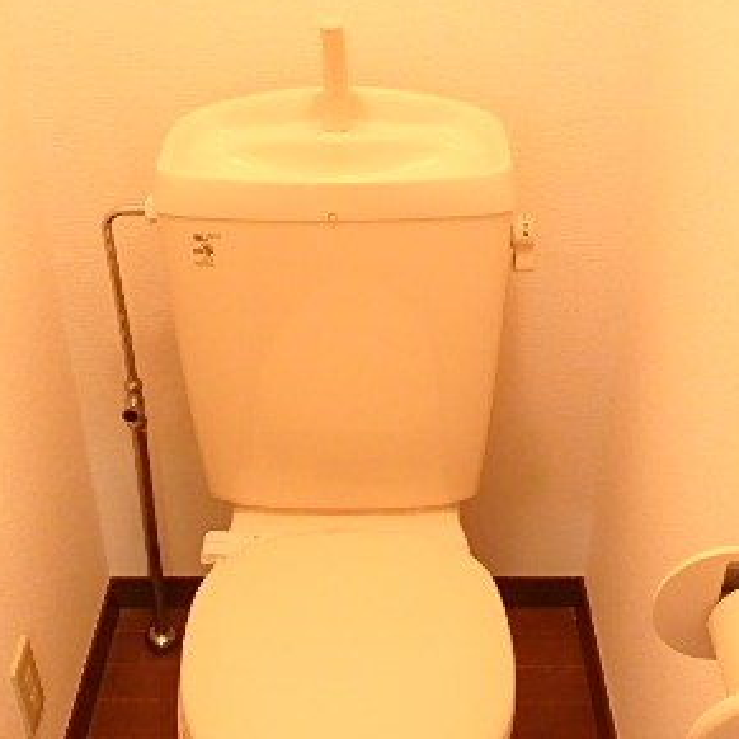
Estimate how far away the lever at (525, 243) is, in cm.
133.5
